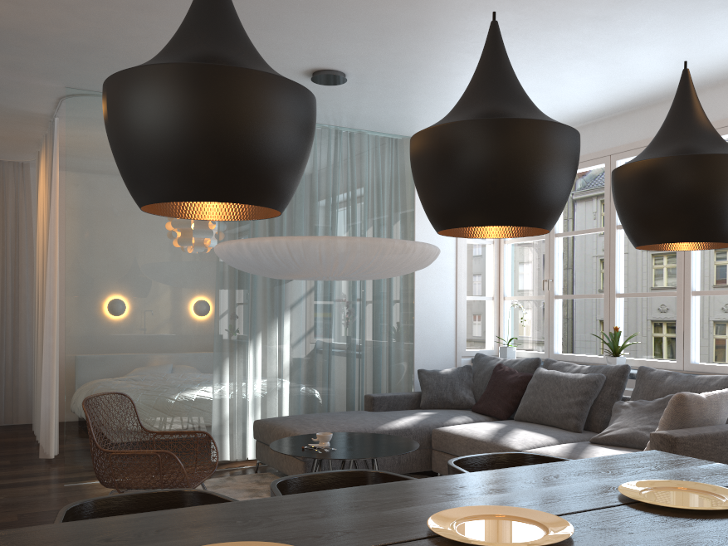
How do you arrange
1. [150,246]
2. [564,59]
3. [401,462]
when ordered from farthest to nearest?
[150,246] > [401,462] > [564,59]

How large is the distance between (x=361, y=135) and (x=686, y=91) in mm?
4367

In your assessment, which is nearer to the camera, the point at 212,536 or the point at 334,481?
the point at 212,536

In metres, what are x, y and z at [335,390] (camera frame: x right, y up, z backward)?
(-0.24, -0.98, -6.11)

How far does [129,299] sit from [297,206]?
1.53m

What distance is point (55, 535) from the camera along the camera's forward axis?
5.67 feet

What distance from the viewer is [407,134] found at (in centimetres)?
651

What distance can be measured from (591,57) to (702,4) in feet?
2.77

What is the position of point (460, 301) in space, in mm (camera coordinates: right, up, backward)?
(886, -265, -6726)

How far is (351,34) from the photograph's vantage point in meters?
4.23

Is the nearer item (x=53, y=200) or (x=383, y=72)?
(x=383, y=72)

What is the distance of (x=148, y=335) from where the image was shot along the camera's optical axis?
5421 mm

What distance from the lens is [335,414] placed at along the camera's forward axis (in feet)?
18.4

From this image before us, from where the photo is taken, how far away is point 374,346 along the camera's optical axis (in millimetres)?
6303

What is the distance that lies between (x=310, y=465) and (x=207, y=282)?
172cm

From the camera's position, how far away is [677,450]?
336 cm

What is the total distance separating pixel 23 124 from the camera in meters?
6.31

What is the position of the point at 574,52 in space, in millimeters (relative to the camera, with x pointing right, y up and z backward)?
(1262, 1319, -4469)

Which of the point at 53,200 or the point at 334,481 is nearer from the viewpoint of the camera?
the point at 334,481

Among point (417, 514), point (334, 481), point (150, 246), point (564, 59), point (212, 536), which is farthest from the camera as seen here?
point (150, 246)

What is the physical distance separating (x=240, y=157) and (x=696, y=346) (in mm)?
37234

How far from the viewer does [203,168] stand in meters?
1.31

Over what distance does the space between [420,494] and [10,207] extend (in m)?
6.92
